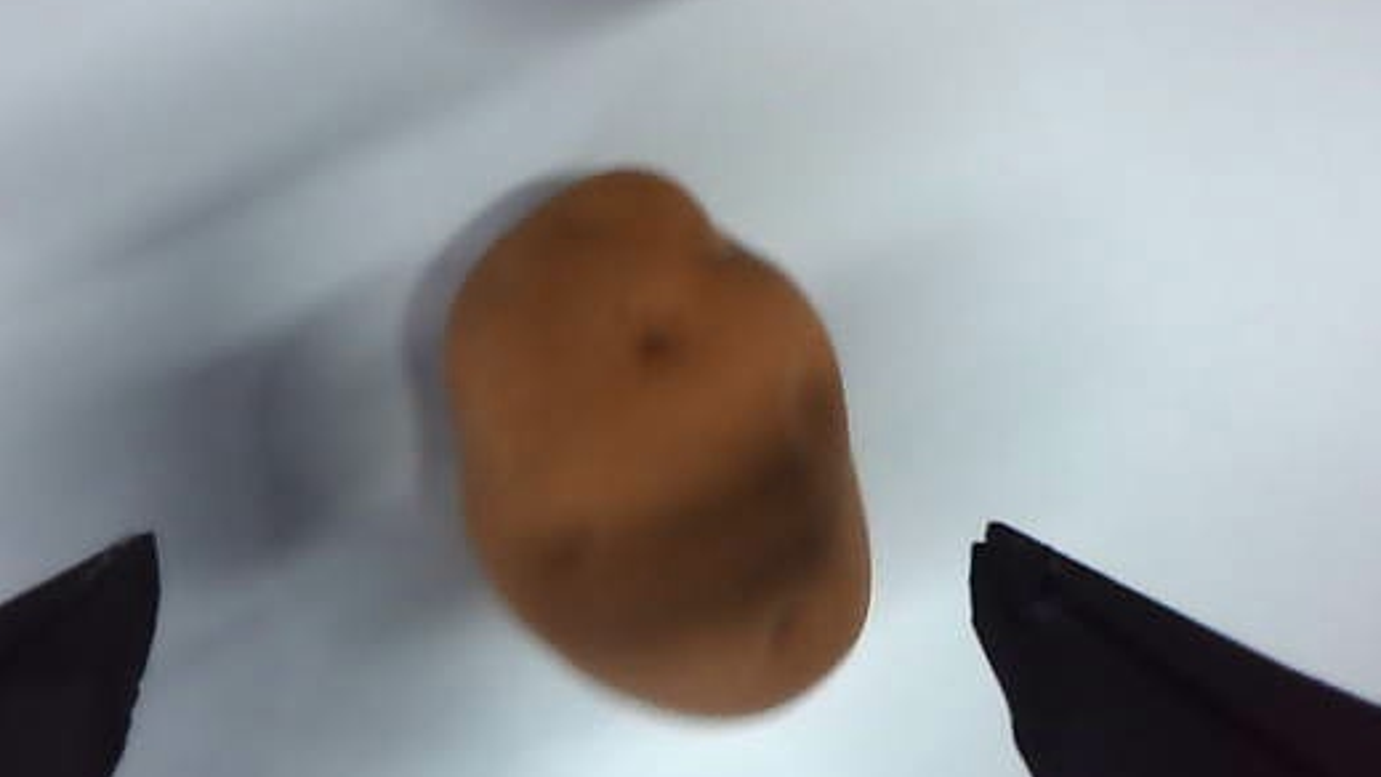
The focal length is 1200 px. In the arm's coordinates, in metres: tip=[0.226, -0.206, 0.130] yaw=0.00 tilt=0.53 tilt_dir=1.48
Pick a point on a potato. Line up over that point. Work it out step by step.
Potato: pixel (655, 440)
Spot straight below the gripper: (545, 555)
Error right in the image ≈ 0.016 m
Error up in the image ≈ 0.018 m
Image right, in the arm's axes = (cos(yaw), sin(yaw)) = (cos(0.00), sin(0.00)) = (1.000, 0.000)
Image up, in the arm's axes = (-sin(yaw), cos(yaw)) = (0.000, 1.000)
Move = error right × image right + error up × image up = 0.016 × (1.000, 0.000) + 0.018 × (0.000, 1.000) = (0.016, 0.018) m
Target = tip + move = (0.226, -0.206) + (0.016, 0.018) = (0.242, -0.188) m
Distance to move = √(0.016² + 0.018²) = 0.024 m
Lined up before moving (within 0.02 m)? 0.024 ≥ 0.02, so no
